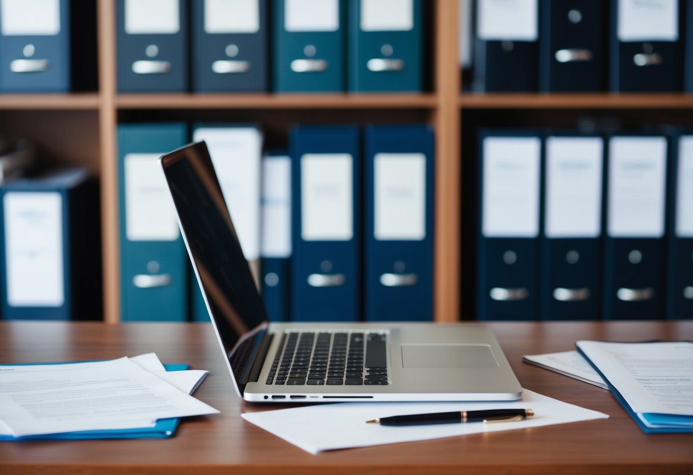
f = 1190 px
distance the paper on desk at (x=363, y=433) and the black pen at (x=456, y=417)
In m, please. Just the number.
Answer:
0.08
Please tell me the depth of the navy binder at (x=325, y=224) as seen from the camera. In m, please. Just the number.
Answer:
1.84
How much further away from here is the spot at pixel (x=127, y=68) than the black pen at (x=456, y=417), in m? Just the number.
Answer:
0.84
What depth does the camera see the silver laptop at (x=327, y=341) at, in m? Just the number.
Answer:
1.19
What's the 3D distance the laptop keyboard at (x=331, y=358) to the blue binder at (x=149, y=227), in m? Just the number.
Answer:
0.78
